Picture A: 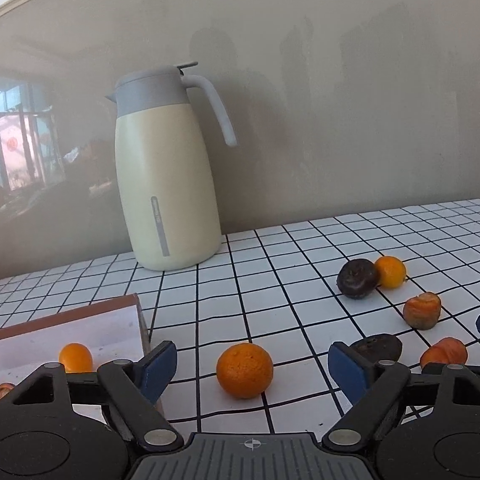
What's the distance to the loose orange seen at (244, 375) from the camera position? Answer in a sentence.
The picture puts the loose orange seen at (244, 375) at a depth of 198 mm.

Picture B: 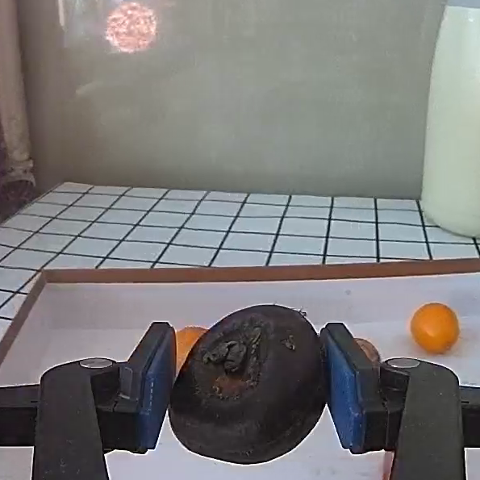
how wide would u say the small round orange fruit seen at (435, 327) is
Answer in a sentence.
In reality, the small round orange fruit seen at (435, 327) is 34 mm wide.

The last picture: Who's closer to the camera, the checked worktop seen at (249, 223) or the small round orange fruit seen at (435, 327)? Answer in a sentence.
Between the checked worktop seen at (249, 223) and the small round orange fruit seen at (435, 327), the one closer to the camera is the small round orange fruit.

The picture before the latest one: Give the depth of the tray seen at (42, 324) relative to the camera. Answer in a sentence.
The tray seen at (42, 324) is at a depth of 249 mm.

